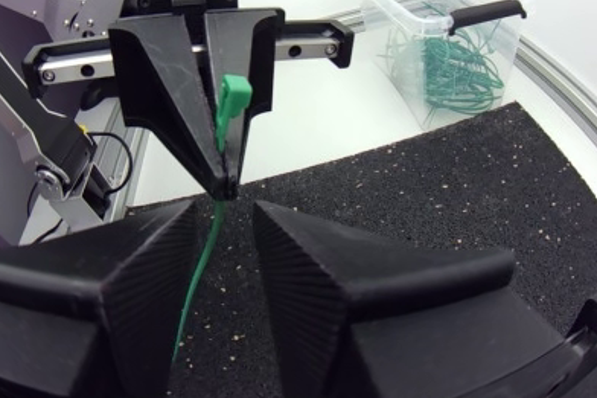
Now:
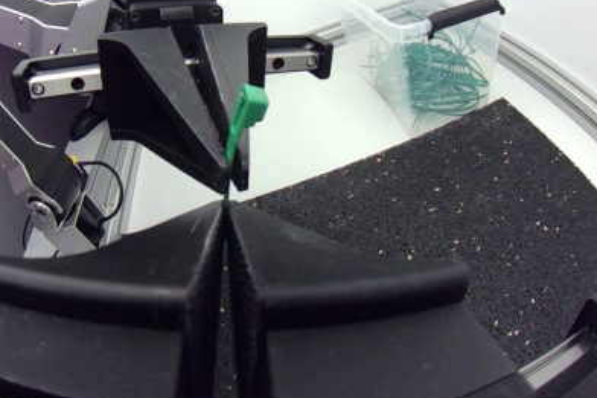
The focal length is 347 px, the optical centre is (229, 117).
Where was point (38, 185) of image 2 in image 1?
[47, 154]
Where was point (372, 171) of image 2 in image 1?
[382, 162]
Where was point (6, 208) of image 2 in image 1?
[13, 174]
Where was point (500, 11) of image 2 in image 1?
[521, 15]
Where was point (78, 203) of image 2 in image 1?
[86, 174]
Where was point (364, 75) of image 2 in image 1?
[380, 65]
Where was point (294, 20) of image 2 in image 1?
[316, 4]
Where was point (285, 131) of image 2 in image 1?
[299, 116]
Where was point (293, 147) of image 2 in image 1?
[304, 131]
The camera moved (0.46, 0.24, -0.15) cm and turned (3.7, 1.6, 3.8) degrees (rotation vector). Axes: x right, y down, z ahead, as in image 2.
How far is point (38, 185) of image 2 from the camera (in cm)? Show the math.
In image 1: (47, 154)
Lens distortion: too large to triangulate
Estimated depth ≈ 35.5 cm
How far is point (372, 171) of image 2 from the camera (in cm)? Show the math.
In image 1: (382, 162)
Lens distortion: too large to triangulate
Estimated depth ≈ 39.4 cm
